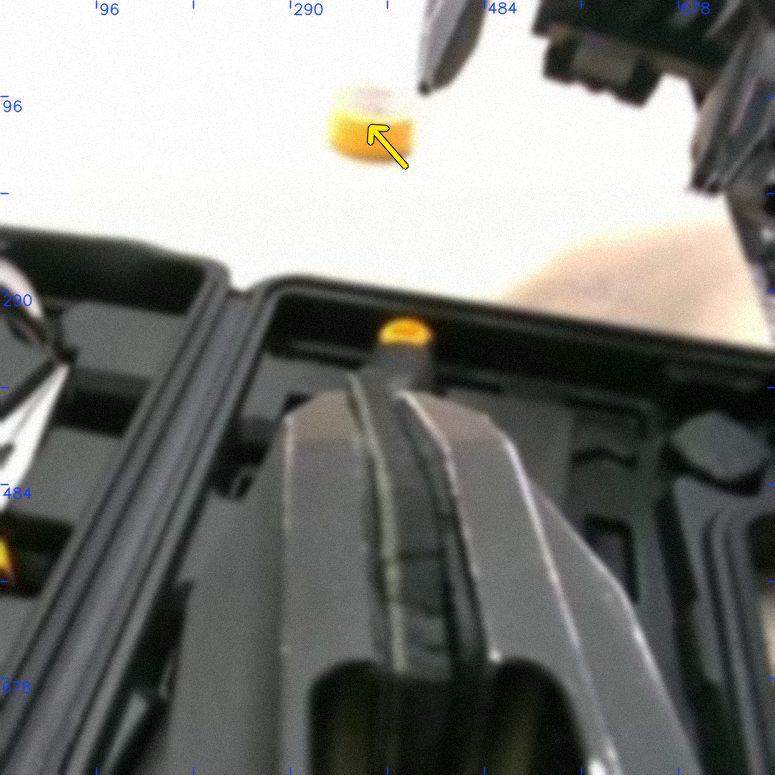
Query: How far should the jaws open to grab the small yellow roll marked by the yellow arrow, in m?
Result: 0.047
